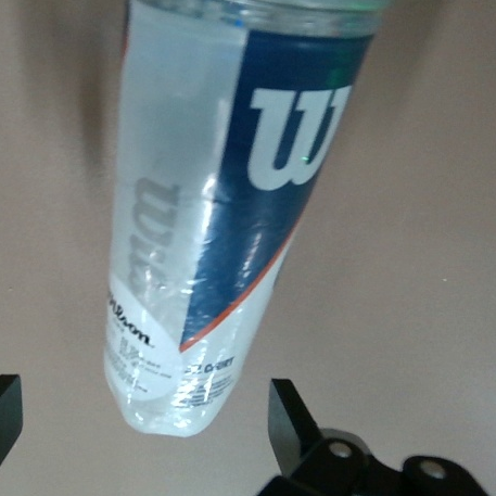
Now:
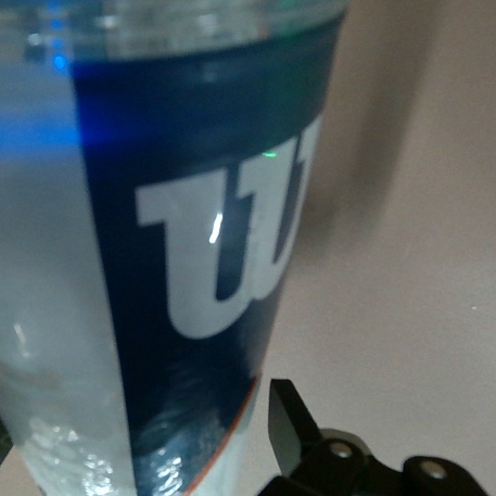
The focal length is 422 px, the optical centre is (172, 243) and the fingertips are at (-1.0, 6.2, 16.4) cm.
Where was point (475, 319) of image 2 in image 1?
[442, 289]
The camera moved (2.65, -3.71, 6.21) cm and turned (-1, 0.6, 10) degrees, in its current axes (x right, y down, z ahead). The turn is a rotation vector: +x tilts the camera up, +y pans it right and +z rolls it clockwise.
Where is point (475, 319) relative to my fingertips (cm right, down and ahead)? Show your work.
In image 1: (442, 289)
Lens distortion: small
Without the rotation = (442, 289) rotated by (1, -0.6, -10) degrees = (439, 235)
Disparity in y = 235 - 319 = -84 px
Pixels from centre = 235 - 243 = -8 px
Depth = (focal length * move down - pixels from centre * move ahead) / disparity = (422 * (-3.71) - (-8) * 6.21) / (-84) = (-1565.62 - (-49.68)) / (-84) = -1515.94 / (-84) = 18.0 cm
Right of the camera ~ 13.1 cm
Down from the camera ~ 3.3 cm
From the fingertips = (right, down, depth) - fingertips = (13.1, 3.3, 18.0) - (-1.0, 6.2, 16.4) = (14.1, -2.9, 1.6) cm
Between the fingers? no
